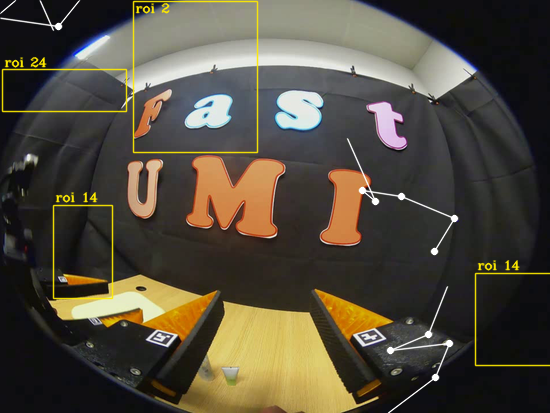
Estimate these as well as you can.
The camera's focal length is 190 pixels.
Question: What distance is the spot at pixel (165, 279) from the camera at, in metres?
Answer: 0.701 m

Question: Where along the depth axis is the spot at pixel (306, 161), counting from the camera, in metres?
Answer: 0.620 m

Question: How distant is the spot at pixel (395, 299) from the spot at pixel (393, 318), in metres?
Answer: 0.140 m

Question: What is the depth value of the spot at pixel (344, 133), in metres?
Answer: 0.615 m

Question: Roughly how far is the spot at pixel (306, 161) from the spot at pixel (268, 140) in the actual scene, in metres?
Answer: 0.153 m

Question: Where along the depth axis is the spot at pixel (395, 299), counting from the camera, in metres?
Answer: 0.602 m

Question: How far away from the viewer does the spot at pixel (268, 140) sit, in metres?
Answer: 0.629 m

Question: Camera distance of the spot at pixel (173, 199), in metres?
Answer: 0.656 m

